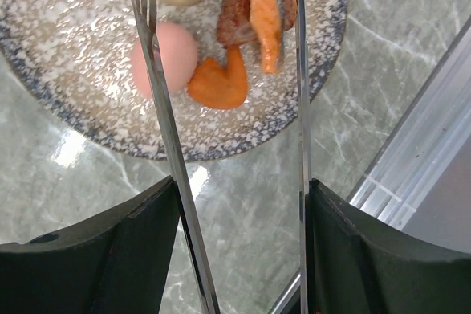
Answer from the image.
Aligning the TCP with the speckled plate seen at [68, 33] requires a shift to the left.
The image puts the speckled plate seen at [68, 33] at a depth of 24 centimeters.
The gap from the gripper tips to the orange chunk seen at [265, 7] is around 16 centimeters.
